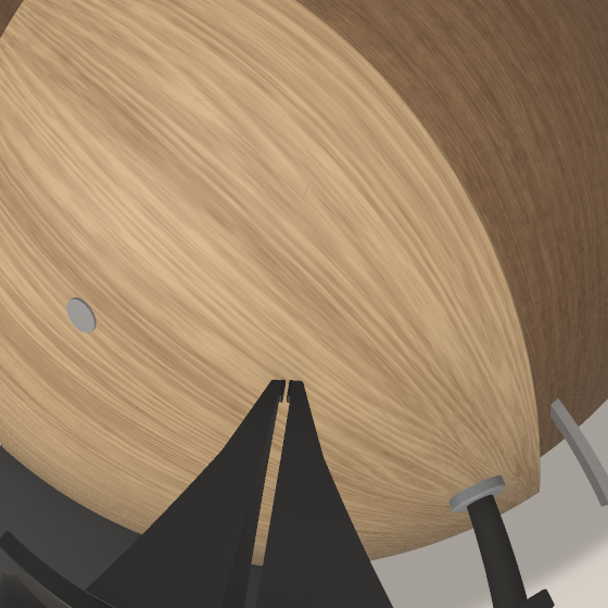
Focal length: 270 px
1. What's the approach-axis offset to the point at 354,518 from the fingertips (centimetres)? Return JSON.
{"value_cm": 9.2}
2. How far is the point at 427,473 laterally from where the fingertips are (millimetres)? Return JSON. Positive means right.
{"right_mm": 128}
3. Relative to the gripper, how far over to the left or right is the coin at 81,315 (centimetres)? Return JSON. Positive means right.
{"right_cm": -11.0}
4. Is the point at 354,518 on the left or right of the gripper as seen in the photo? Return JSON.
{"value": "right"}
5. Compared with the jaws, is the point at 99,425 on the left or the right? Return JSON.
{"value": "left"}
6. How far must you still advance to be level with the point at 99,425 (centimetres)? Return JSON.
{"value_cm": 1.6}
